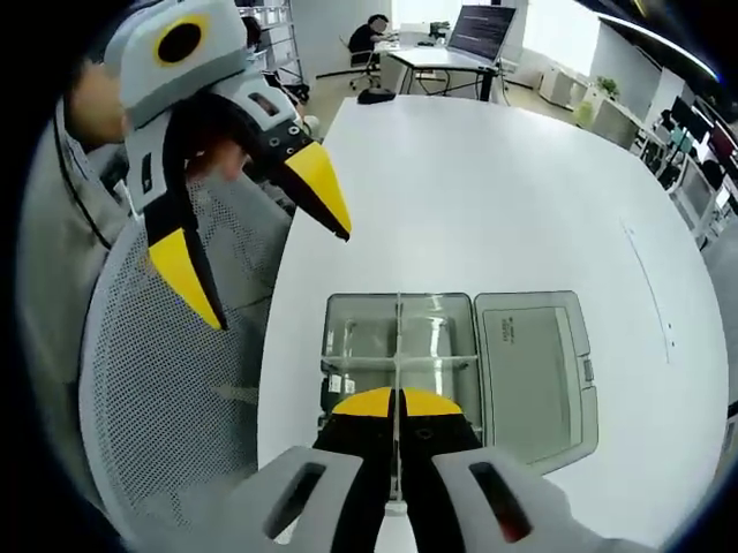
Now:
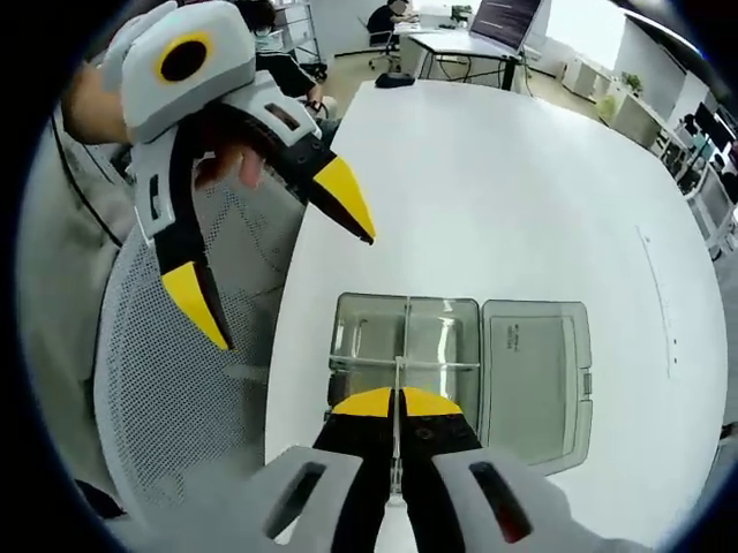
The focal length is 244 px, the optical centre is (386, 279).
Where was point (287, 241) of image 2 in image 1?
[275, 253]
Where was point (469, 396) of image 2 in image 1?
[468, 393]
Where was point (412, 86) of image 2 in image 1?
[392, 101]
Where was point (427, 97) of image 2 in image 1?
[407, 110]
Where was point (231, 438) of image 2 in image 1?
[222, 453]
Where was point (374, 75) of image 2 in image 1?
[355, 93]
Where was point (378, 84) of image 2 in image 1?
[360, 100]
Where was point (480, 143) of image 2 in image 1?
[460, 151]
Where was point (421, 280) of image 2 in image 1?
[410, 282]
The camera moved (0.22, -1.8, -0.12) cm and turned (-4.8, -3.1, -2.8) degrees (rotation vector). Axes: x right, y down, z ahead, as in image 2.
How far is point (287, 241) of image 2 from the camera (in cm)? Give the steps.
In image 1: (275, 253)
Lens distortion: too large to triangulate
Depth by eye ≈ 29.3 cm
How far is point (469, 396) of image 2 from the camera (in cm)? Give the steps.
In image 1: (468, 393)
Lens distortion: too large to triangulate
Depth by eye ≈ 17.9 cm
